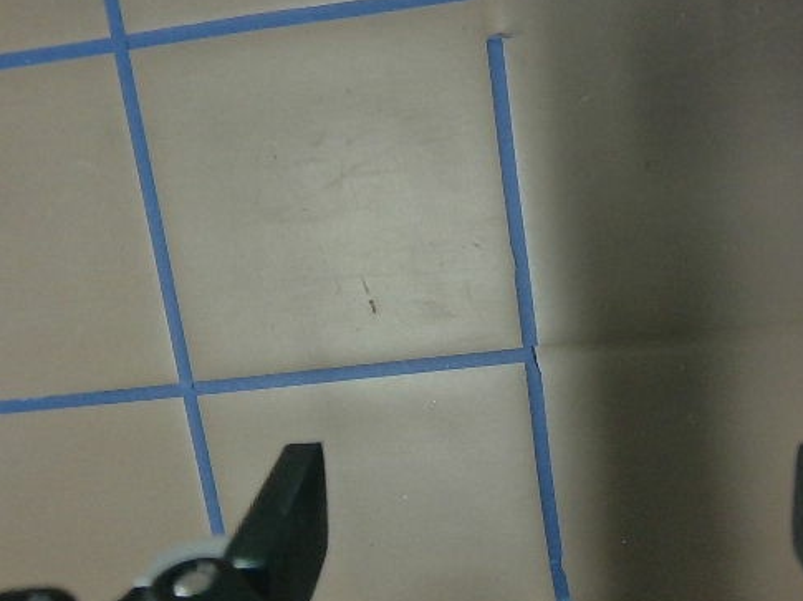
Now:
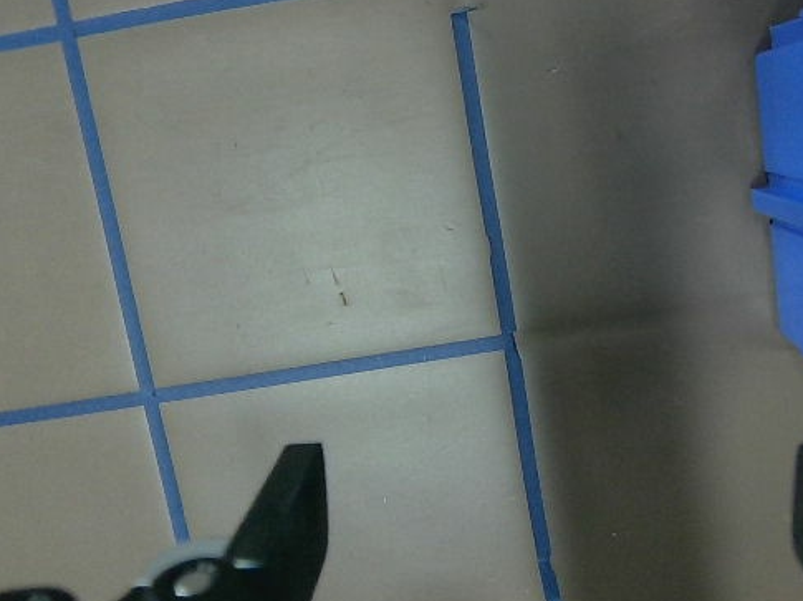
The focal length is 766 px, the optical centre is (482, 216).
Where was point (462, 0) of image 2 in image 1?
[499, 27]
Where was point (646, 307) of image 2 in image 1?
[665, 330]
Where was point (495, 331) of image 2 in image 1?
[517, 344]
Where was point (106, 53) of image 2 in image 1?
[156, 66]
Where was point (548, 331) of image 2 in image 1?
[568, 349]
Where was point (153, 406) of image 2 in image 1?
[191, 398]
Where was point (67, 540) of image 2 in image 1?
[110, 516]
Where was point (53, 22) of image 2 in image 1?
[107, 34]
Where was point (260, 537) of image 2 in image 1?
on the gripper
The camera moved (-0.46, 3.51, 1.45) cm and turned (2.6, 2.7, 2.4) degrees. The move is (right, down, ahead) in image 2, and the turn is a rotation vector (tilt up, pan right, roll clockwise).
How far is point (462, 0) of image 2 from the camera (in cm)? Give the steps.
In image 1: (499, 27)
Lens distortion: small
Without the rotation = (499, 27) rotated by (-2.6, -2.7, -2.4) degrees = (456, 64)
Disparity in y = 64 - 0 = 64 px
Pixels from centre = 64 - 216 = -152 px
Depth = (focal length * move down - pixels from centre * move ahead) / disparity = (766 * 3.51 - (-152) * 1.45) / 64 = (2688.66 - (-220.4)) / 64 = 2909.06 / 64 = 45.5 cm
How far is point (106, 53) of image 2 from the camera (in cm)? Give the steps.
In image 1: (156, 66)
Lens distortion: small
Without the rotation = (156, 66) rotated by (-2.6, -2.7, -2.4) degrees = (110, 114)
Disparity in y = 114 - 53 = 61 px
Pixels from centre = 114 - 216 = -102 px
Depth = (focal length * move down - pixels from centre * move ahead) / disparity = (766 * 3.51 - (-102) * 1.45) / 61 = (2688.66 - (-147.9)) / 61 = 2836.56 / 61 = 46.5 cm
